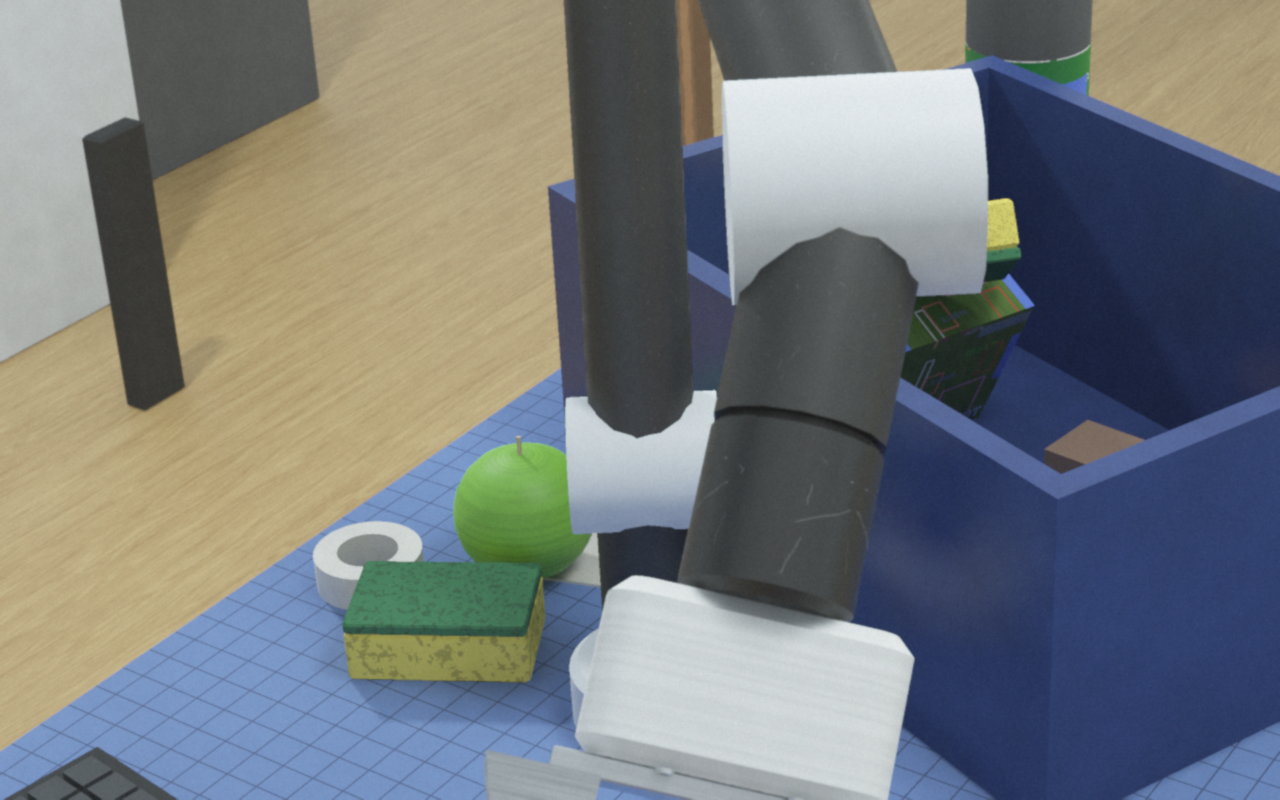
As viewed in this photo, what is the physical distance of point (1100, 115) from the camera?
4.315 feet

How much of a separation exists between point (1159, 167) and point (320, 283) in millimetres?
2106

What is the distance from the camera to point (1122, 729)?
1.047m

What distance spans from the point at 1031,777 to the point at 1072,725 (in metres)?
0.032

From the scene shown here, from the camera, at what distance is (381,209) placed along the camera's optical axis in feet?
11.411

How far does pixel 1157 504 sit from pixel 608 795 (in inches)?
11.00

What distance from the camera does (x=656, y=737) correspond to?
1.966 ft

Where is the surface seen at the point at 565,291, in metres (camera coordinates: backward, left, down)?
(-1.285, 0.040, -0.058)

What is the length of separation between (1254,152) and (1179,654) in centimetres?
258.5

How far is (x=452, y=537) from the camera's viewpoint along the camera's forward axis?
50.81 inches

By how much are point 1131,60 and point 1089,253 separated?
2.589m

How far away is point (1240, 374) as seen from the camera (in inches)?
50.43

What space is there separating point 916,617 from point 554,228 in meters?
0.317

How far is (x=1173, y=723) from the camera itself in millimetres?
1066

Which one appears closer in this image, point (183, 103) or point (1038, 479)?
point (1038, 479)

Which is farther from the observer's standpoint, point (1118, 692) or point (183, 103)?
point (183, 103)

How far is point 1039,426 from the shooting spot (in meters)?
1.355

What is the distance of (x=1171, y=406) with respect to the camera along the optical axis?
1.337m

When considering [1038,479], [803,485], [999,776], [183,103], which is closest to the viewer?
[803,485]

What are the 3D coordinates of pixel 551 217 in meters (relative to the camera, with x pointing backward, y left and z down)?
(-1.273, 0.047, -0.096)

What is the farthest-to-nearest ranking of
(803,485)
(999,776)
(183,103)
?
(183,103)
(999,776)
(803,485)

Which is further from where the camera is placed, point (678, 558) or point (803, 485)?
point (678, 558)

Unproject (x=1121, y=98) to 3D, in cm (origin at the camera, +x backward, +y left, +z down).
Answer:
(-371.2, -73.9, -46.3)
